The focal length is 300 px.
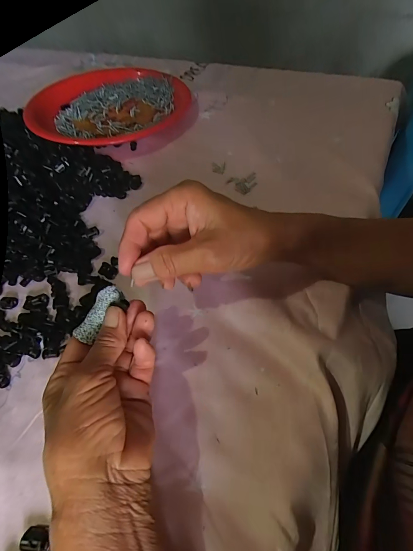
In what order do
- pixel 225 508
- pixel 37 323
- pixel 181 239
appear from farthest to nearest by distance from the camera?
pixel 37 323
pixel 181 239
pixel 225 508

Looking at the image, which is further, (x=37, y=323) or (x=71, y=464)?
(x=37, y=323)

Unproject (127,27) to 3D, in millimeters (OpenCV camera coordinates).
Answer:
(-209, -654, 795)

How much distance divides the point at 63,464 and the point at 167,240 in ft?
0.54

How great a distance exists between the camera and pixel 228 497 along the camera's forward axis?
0.20 metres

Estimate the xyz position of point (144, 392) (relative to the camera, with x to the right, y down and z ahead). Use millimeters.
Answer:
(-47, 89, 229)

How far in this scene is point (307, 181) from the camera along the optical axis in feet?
1.41

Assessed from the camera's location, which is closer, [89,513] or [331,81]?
[89,513]

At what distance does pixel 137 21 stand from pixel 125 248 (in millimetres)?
832

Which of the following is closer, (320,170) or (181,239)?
(181,239)

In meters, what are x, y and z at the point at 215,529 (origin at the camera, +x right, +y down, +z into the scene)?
(0.006, 0.165, 0.196)

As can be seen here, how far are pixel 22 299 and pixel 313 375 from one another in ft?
0.96

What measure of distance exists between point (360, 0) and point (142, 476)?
912mm

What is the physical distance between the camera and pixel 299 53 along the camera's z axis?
0.80m

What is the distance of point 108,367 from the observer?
0.663ft

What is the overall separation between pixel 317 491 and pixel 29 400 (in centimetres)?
24.0

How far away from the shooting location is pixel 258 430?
0.742 ft

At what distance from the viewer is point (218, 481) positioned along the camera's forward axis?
0.21 metres

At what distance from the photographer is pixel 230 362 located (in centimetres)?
25.9

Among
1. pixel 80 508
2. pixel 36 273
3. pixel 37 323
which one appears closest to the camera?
pixel 80 508

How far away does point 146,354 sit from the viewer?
214mm

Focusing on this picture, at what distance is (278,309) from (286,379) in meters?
0.06

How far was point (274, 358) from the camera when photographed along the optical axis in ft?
0.84
